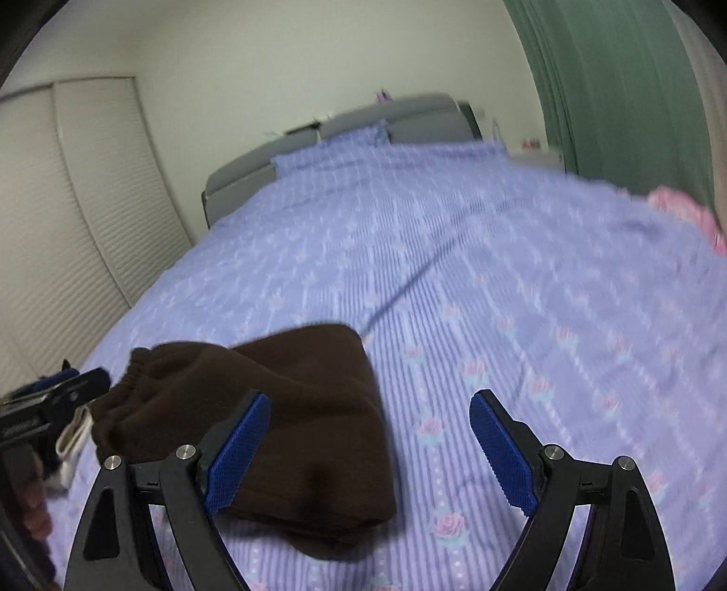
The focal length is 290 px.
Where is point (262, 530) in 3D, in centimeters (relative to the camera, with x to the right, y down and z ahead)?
(-7.6, 17.0, 14.9)

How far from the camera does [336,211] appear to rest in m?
0.77

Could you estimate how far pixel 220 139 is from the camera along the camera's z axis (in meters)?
1.74

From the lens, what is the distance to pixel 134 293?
1.46 m

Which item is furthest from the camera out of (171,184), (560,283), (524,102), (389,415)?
(171,184)

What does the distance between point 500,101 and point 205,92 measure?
212.2 centimetres

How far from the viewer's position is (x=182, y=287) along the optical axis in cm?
71.1

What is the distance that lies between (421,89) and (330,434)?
2.03 metres

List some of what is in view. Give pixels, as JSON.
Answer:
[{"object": "green curtain", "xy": [599, 81]}, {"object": "pants", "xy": [271, 428]}, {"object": "pink garment", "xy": [688, 213]}]

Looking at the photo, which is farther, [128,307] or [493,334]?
[128,307]

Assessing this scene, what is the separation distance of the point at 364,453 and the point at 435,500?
0.06 meters

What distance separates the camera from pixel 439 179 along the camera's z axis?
0.79 m

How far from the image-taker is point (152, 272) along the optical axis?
1.65m

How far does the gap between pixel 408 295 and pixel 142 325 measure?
2.281 ft

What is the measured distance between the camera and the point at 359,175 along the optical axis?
1.18 meters

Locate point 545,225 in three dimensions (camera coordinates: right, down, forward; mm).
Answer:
(289, -115, 387)

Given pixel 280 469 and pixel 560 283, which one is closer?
pixel 280 469

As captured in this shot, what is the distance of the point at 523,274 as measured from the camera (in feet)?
1.02
